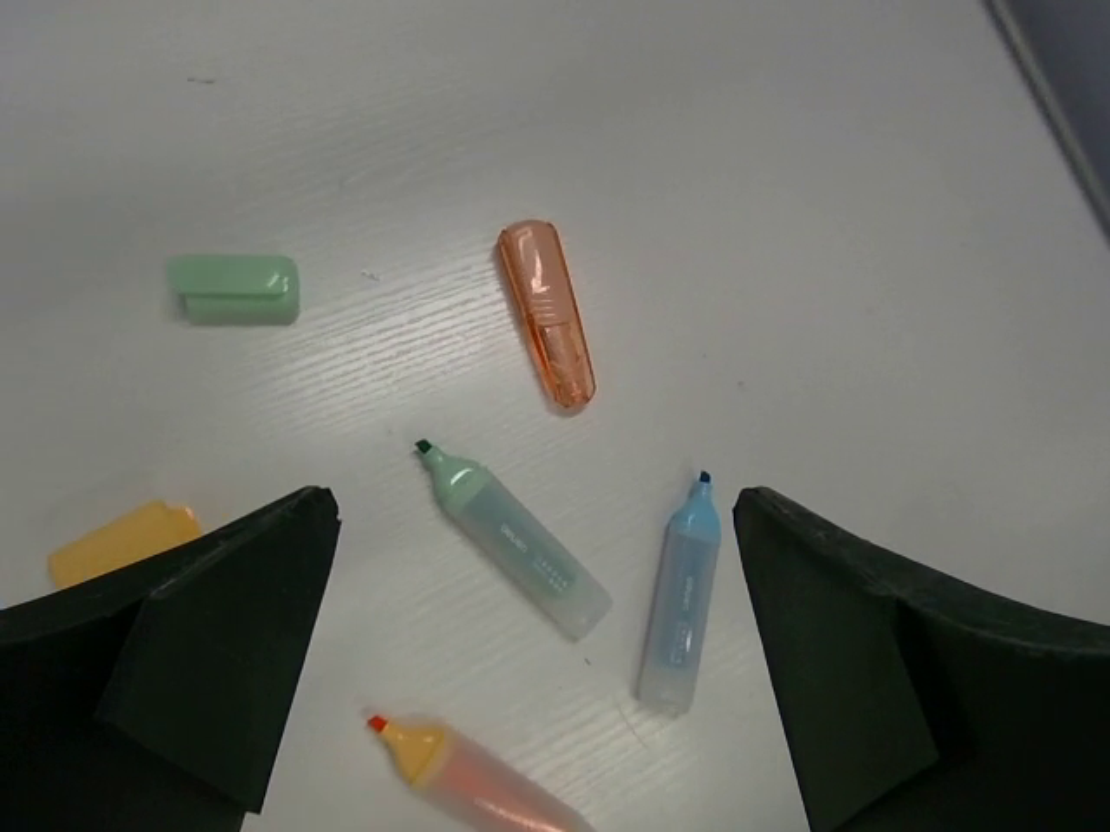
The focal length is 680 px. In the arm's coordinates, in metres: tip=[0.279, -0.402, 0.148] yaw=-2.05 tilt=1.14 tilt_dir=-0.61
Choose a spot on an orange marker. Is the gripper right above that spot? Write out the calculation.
Orange marker: pixel (457, 775)
Going straight down, the gripper lands at: (456, 540)
Offset right in the picture ~ 0.001 m
Offset up in the picture ~ -0.087 m
Picture right, in the arm's axes = (cos(yaw), sin(yaw)) = (cos(-2.05), sin(-2.05)) = (-0.461, -0.887)
Picture up, in the arm's axes = (-sin(yaw), cos(yaw)) = (0.887, -0.461)
Move = offset right * picture right + offset up * picture up = 0.001 * (-0.461, -0.887) + (-0.087) * (0.887, -0.461) = (-0.078, 0.039) m
Target = tip + move = (0.279, -0.402) + (-0.078, 0.039) = (0.201, -0.363) m
Length of the move = sqrt((-0.078)**2 + 0.039**2) = 0.087 m
Lined up (within 0.02 m)? 0.087 >= 0.02, so no
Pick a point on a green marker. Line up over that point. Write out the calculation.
Green marker: pixel (472, 494)
Going straight down, the gripper lands at: (456, 540)
Offset right in the picture ~ 0.006 m
Offset up in the picture ~ 0.018 m
Picture right, in the arm's axes = (cos(yaw), sin(yaw)) = (cos(-2.05), sin(-2.05)) = (-0.461, -0.887)
Picture up, in the arm's axes = (-sin(yaw), cos(yaw)) = (0.887, -0.461)
Move = offset right * picture right + offset up * picture up = 0.006 * (-0.461, -0.887) + 0.018 * (0.887, -0.461) = (0.013, -0.014) m
Target = tip + move = (0.279, -0.402) + (0.013, -0.014) = (0.292, -0.416) m
Length of the move = sqrt(0.013**2 + (-0.014)**2) = 0.019 m
Lined up already (within 0.02 m)? 0.019 < 0.02, so yes
